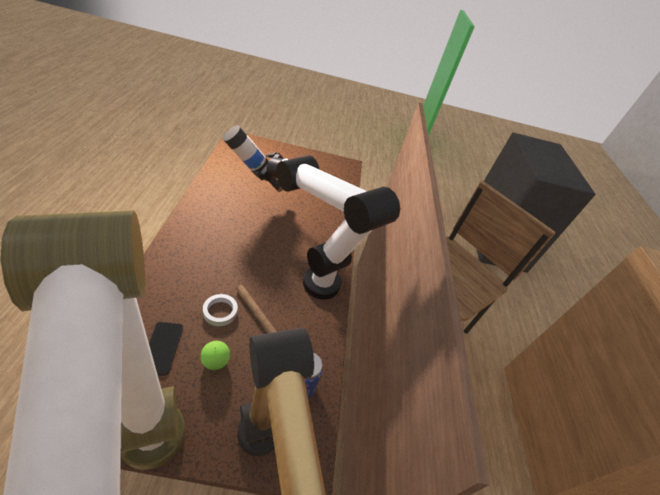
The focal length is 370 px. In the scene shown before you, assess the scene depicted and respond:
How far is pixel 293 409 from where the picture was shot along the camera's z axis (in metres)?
0.55

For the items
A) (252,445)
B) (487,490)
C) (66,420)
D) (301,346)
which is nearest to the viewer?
(66,420)

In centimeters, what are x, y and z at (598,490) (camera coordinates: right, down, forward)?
(107.2, 97.0, 148.1)

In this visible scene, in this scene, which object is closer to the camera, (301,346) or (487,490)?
(301,346)

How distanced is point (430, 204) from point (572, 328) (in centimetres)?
105.0

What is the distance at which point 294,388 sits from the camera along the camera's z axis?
1.835ft

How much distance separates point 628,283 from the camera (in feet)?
4.75

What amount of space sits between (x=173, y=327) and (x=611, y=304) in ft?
5.41

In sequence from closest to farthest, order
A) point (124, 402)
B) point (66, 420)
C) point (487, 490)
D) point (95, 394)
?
point (66, 420), point (95, 394), point (124, 402), point (487, 490)

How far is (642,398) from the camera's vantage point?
1.29m

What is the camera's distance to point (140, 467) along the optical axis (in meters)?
0.81

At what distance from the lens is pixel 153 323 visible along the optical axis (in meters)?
1.07

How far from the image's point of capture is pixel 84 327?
361 millimetres

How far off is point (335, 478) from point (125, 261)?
1.53 m

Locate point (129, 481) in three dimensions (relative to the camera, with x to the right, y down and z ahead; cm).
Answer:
(-76.8, 89.7, 142.3)

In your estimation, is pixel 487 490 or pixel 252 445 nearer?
pixel 252 445

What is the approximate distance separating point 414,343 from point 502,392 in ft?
4.28

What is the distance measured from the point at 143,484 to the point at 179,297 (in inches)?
33.12

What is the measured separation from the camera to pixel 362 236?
1.01 metres

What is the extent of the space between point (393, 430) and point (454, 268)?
1.10m

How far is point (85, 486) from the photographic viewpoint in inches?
11.72

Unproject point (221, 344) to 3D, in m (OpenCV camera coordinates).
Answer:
(-0.292, 0.261, 1.000)
